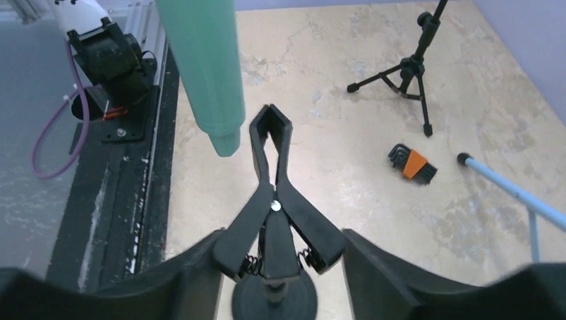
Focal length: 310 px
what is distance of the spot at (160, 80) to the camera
The spot at (160, 80) lies at roughly 60.4 cm from the camera.
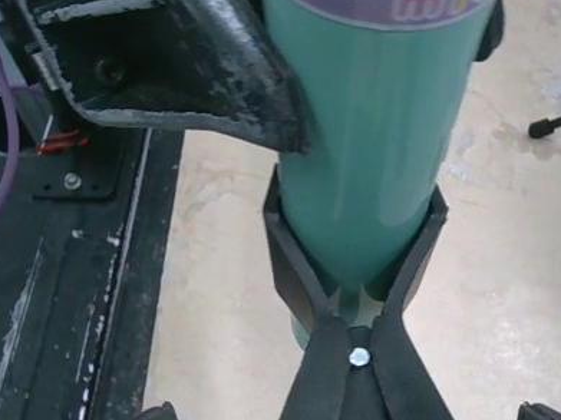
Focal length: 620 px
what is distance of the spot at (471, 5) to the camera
The spot at (471, 5) lies at roughly 8.1 cm from the camera.
